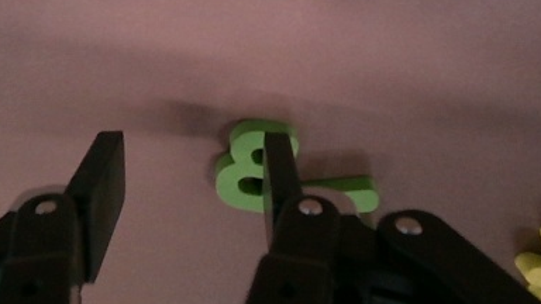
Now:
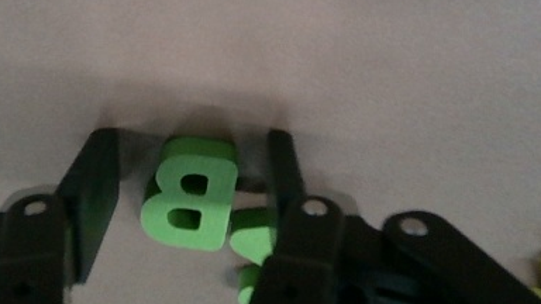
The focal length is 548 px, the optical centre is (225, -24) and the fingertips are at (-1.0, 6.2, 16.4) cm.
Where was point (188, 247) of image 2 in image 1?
[253, 210]
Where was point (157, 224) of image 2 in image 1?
[229, 191]
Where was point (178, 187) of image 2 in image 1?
[249, 159]
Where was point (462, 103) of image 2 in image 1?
[459, 94]
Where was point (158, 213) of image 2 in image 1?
[230, 181]
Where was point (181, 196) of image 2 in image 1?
[250, 167]
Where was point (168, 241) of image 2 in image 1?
[238, 205]
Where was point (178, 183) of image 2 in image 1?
[249, 156]
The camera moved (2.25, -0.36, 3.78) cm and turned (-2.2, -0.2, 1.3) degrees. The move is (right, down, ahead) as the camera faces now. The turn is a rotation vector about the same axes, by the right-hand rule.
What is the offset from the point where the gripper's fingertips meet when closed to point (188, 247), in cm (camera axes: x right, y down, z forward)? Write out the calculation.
Match in image 1: (253, 210)
Lens distortion: small
With the camera's turn undone = (253, 210) rotated by (2.2, 0.2, -1.3) degrees = (259, 185)
Parallax in x = 259 - 188 = 71 px
Pixels from centre = 259 - 225 = 34 px
Depth = (focal length * move right - pixels from centre * move ahead) / parallax = (548 * 2.25 - 34 * 3.78) / 71 = (1233 - 128.52) / 71 = 1104.48 / 71 = 15.6 cm
Right of the camera = (x - centre x) * depth / focal length = (188 - 225) * 15.6 / 548 = -1.1 cm
Down from the camera = (y - centre y) * depth / focal length = (247 - (-24)) * 15.6 / 548 = 7.7 cm
Offset = (right, down, depth) - fingertips = (-1.1, 7.7, 15.6) - (-1.0, 6.2, 16.4) = (-0.1, 1.5, -0.8) cm
Is that point where the fingertips would close? maybe
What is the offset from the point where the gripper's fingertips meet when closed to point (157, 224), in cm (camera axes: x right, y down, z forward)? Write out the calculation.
Match in image 1: (229, 191)
Lens distortion: small
With the camera's turn undone = (229, 191) rotated by (2.2, 0.2, -1.3) degrees = (235, 167)
Parallax in x = 235 - 157 = 78 px
Pixels from centre = 235 - 225 = 10 px
Depth = (focal length * move right - pixels from centre * move ahead) / parallax = (548 * 2.25 - 10 * 3.78) / 78 = (1233 - 37.8) / 78 = 1195.2 / 78 = 15.3 cm
Right of the camera = (x - centre x) * depth / focal length = (157 - 225) * 15.3 / 548 = -1.9 cm
Down from the camera = (y - centre y) * depth / focal length = (224 - (-24)) * 15.3 / 548 = 6.9 cm
Offset = (right, down, depth) - fingertips = (-1.9, 6.9, 15.3) - (-1.0, 6.2, 16.4) = (-0.9, 0.7, -1.1) cm
Is that point where the fingertips would close? yes
